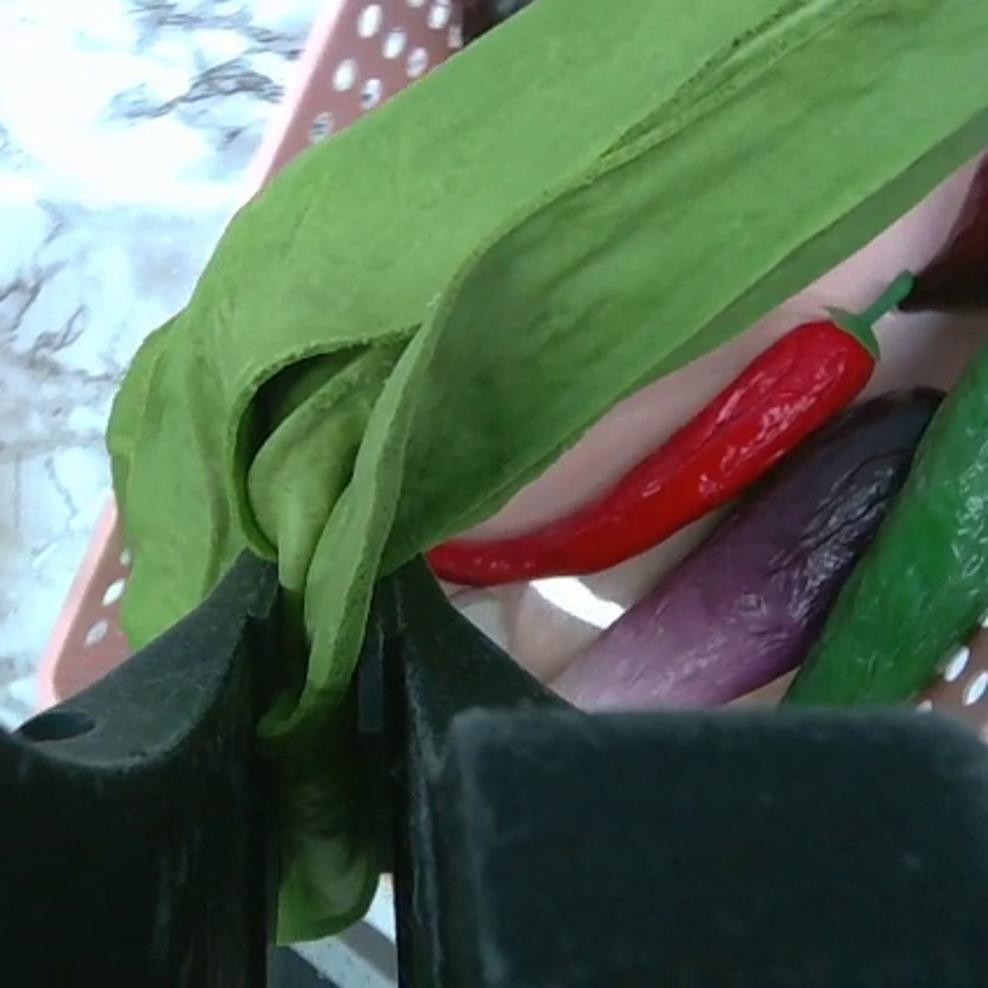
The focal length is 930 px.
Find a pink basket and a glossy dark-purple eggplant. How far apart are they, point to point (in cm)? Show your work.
Pink basket: at (387, 29), depth ≈ 24.5 cm
Glossy dark-purple eggplant: at (736, 614), depth ≈ 23.5 cm
Difference across the image ≈ 17.8 cm
Depth difference = 24.5 - 23.5 = 1.0 cm
Distance = √(difference across the image² + depth difference²) = √(17.8² + 1.0²) = 17.8 cm
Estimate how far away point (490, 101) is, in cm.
11.2
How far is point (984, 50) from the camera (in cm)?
10.6
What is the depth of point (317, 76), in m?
0.231
